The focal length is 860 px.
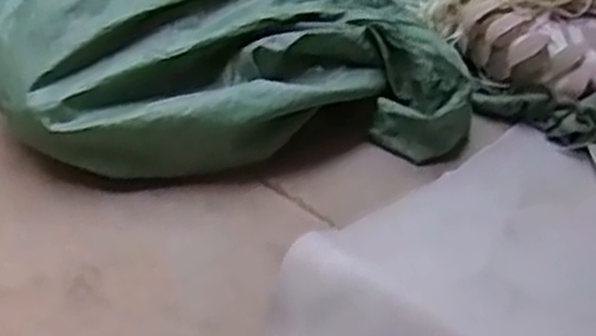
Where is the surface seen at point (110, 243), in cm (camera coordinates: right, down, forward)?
(-25.8, 10.4, 117.0)

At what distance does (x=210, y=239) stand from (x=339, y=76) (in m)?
0.379

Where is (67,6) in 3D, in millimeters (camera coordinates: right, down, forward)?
(-345, -242, 1267)

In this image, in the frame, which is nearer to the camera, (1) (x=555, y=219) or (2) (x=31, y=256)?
(2) (x=31, y=256)

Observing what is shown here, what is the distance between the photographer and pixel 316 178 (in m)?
1.372

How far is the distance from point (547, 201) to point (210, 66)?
0.603 meters

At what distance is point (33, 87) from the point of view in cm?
122.3

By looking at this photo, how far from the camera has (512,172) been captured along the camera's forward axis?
147.3 centimetres

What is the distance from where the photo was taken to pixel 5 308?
1067mm

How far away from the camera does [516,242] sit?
4.758 feet

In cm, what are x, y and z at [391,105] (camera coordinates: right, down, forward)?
(16.1, -10.8, 149.5)

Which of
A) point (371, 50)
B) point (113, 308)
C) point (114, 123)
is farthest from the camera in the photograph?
point (371, 50)

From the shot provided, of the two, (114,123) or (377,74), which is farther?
(377,74)

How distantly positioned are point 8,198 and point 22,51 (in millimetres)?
219

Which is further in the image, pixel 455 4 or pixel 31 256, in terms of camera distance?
pixel 455 4

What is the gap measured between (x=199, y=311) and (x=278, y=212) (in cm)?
24.3

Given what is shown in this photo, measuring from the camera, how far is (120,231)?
1.192 m

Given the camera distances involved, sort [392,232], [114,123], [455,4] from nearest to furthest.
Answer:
[114,123], [392,232], [455,4]

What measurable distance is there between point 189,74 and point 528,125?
676 millimetres

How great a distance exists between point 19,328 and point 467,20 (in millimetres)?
1078

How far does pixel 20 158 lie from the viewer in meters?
1.322

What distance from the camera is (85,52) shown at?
1.260 m

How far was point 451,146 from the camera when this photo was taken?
1464 mm
